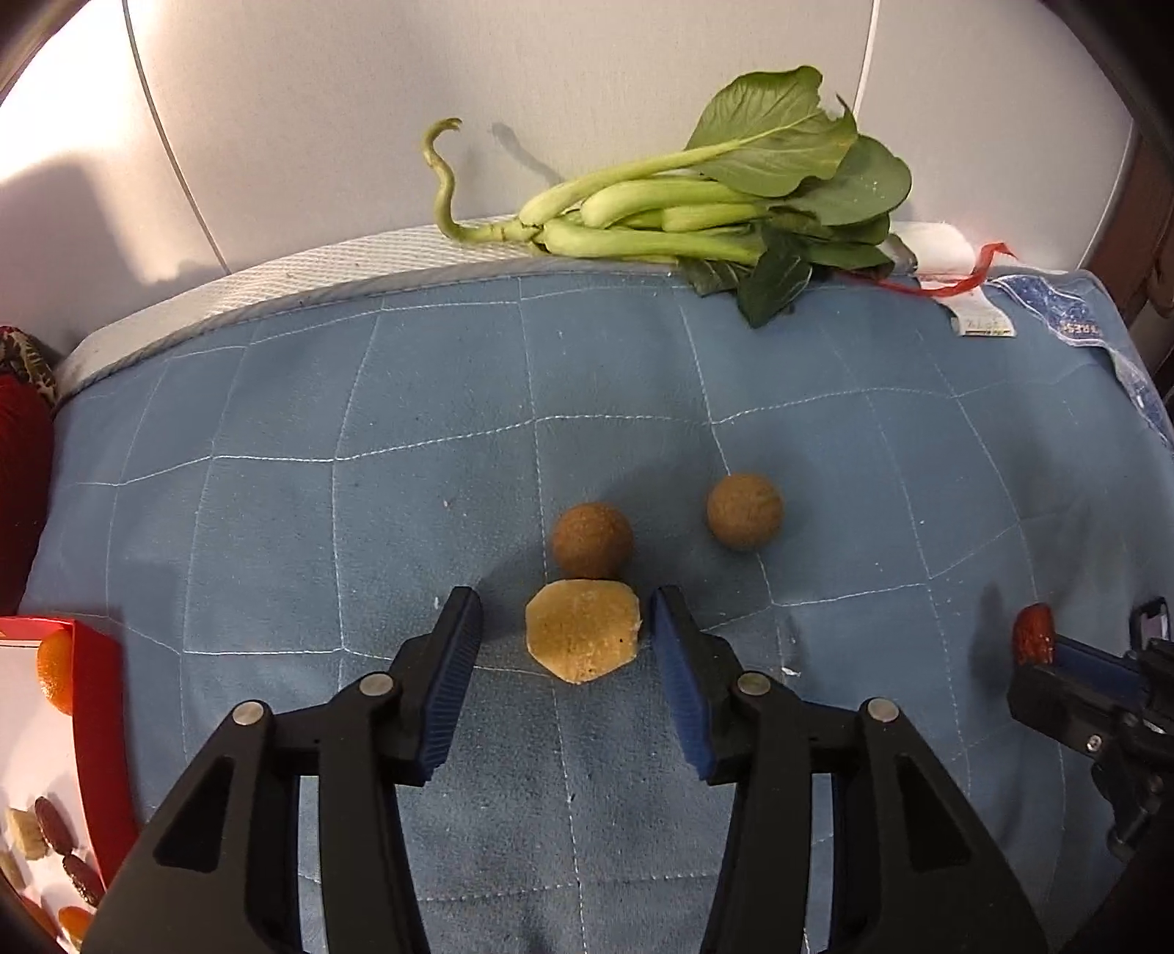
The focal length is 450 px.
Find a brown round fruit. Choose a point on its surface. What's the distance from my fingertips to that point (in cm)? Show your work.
Where the fingertips would meet: at (563, 600), depth ≈ 13.1 cm
Brown round fruit: at (593, 534), depth ≈ 11.1 cm
Forward = object depth - fingertip depth = 11.1 - 13.1 = -2.0 cm
Right of the fingertips ≈ 0.7 cm
Down from the fingertips ≈ -2.2 cm
Distance = √(forward² + right² + down²) = √((-2.0)² + 0.7² + (-2.2)²) = 3.1 cm
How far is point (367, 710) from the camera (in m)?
0.068
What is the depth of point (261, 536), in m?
0.128
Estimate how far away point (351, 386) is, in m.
0.157
